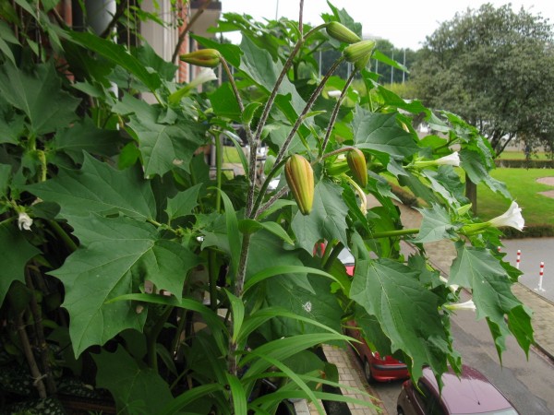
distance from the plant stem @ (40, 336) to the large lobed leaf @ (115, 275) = 342 millimetres.
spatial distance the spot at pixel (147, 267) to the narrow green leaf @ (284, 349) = 212 millimetres.
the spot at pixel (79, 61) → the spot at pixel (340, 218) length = 683 millimetres.
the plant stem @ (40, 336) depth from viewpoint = 1147 millimetres.
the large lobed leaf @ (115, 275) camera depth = 889 millimetres.
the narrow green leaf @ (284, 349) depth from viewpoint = 924 millimetres.
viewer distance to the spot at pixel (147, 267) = 908 millimetres.
